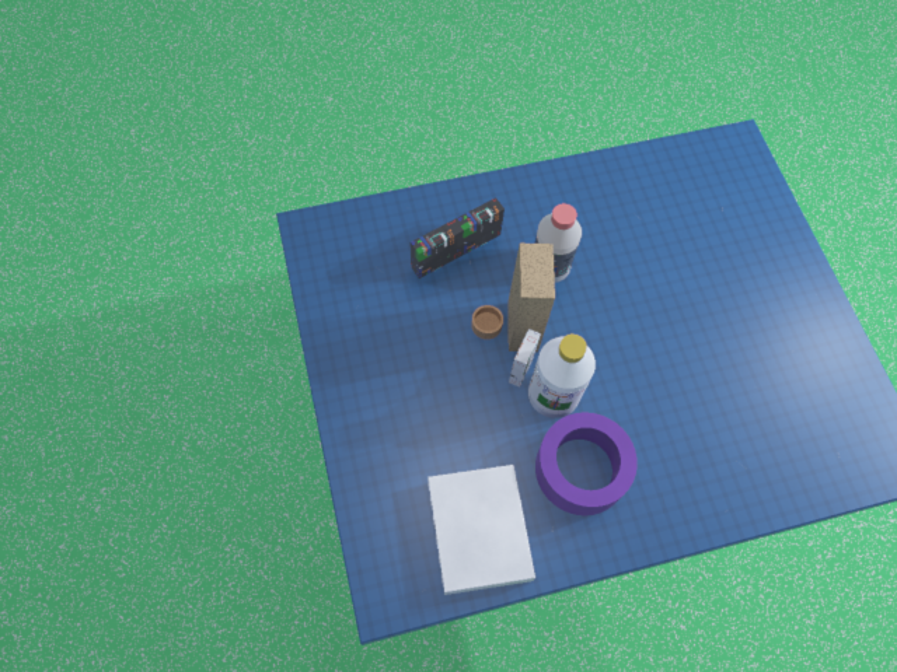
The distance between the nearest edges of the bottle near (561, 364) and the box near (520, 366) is 1.0cm.
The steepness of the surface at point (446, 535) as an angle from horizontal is 0 degrees.
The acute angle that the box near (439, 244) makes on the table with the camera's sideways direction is 32 degrees.
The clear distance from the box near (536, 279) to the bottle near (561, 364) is 2.7cm.
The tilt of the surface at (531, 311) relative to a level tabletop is 90 degrees.
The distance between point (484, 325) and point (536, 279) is 15.8cm.
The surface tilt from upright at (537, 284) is 90 degrees.
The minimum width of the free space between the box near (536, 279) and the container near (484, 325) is 0.8cm.
